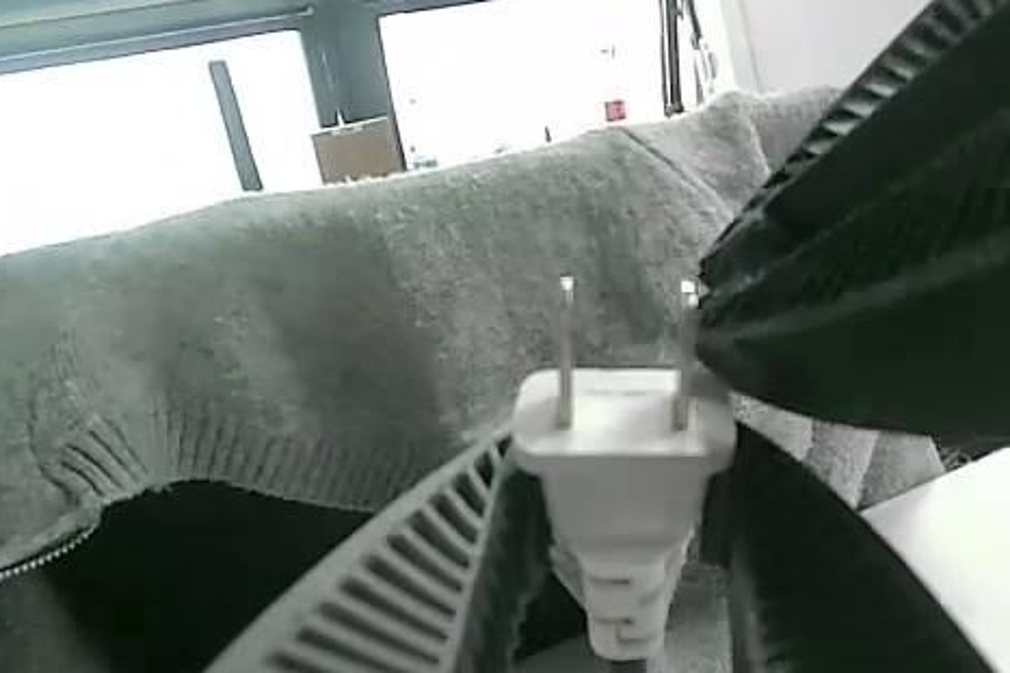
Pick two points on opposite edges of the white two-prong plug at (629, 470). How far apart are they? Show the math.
Physical size ≈ 2.2 cm
Edge pixels: (520, 465), (712, 474)
Apparent size = √((712 − 520)² + (474 − 465)²) = 192 px
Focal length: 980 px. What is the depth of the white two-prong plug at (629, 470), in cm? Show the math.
Depth = focal length × physical size ÷ apparent size = 980 × 2.2 ÷ 192 = 11.2 cm
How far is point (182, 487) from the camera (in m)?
0.42
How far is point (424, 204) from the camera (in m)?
0.38
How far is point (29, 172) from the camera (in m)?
1.81
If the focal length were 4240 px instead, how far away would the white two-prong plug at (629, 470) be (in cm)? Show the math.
Depth = focal length × physical size ÷ apparent size = 4240 × 2.2 ÷ 192 = 48.6 cm
